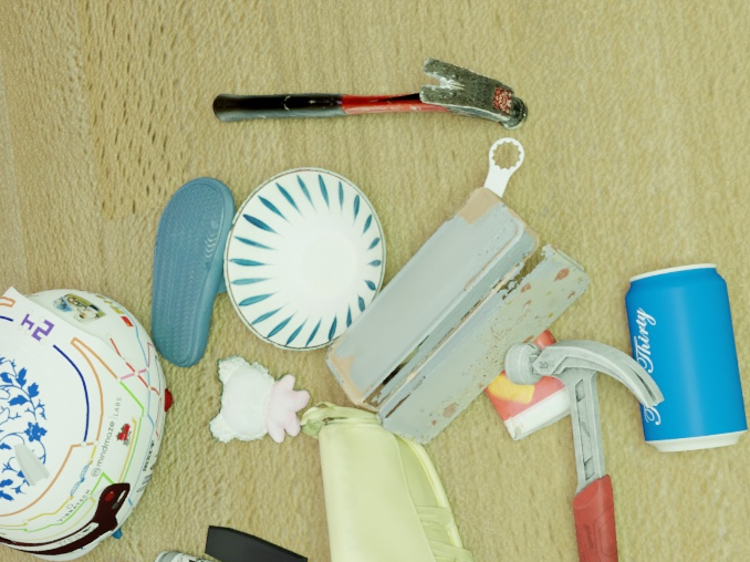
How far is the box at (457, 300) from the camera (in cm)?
90.2
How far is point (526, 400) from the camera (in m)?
0.910
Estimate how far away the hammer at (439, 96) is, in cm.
97.6
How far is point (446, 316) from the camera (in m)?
0.937
